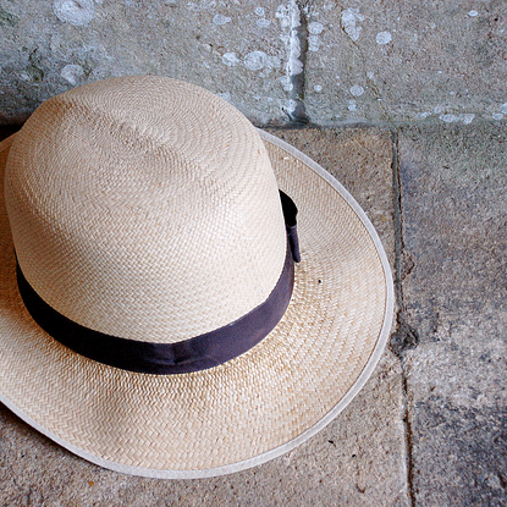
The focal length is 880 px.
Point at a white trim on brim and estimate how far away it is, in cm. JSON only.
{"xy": [209, 470], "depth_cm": 57.5}
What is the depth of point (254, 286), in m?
0.56
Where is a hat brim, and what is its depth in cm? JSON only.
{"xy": [194, 401], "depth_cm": 58.0}
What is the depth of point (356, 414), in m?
0.64
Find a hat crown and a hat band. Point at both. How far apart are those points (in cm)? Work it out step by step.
Hat crown: at (144, 209), depth ≈ 52.0 cm
Hat band: at (180, 350), depth ≈ 56.2 cm
Offset across the image ≈ 9.1 cm
Depth offset = 56.2 - 52.0 = 4.2 cm
Total distance = √(offset across the image² + depth offset²) = √(9.1² + 4.2²) = 10.0 cm
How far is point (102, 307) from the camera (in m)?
0.55
